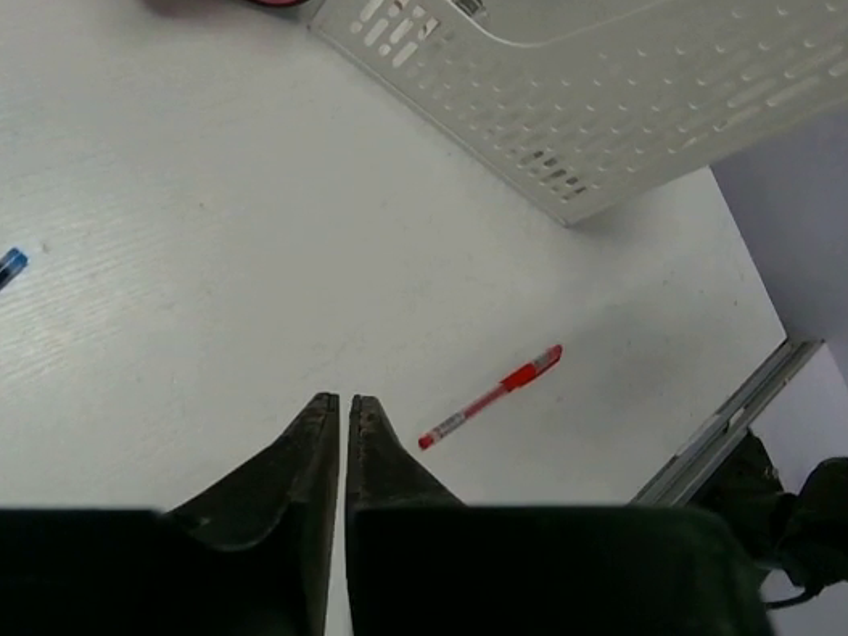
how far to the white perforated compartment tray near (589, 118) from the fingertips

13.8 in from the fingertips.

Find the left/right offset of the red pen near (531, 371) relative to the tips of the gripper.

Looks like 5.0 in to the right.

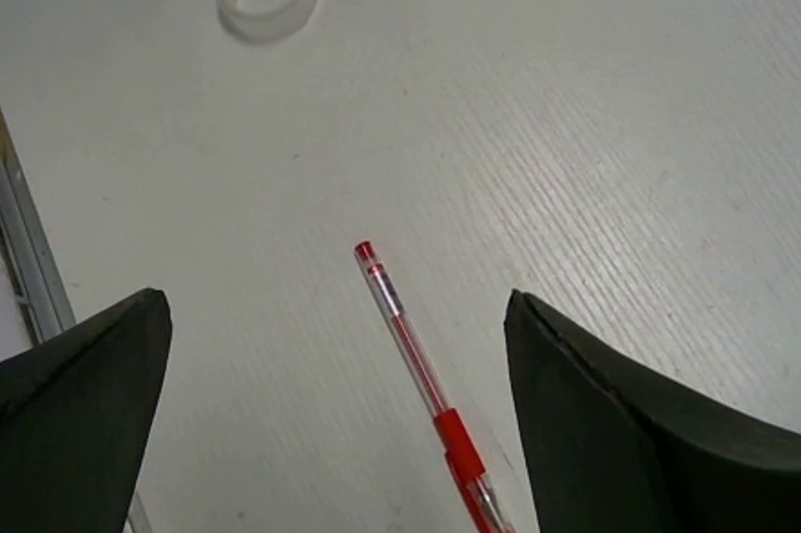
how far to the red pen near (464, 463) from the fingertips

6.9 in from the fingertips.

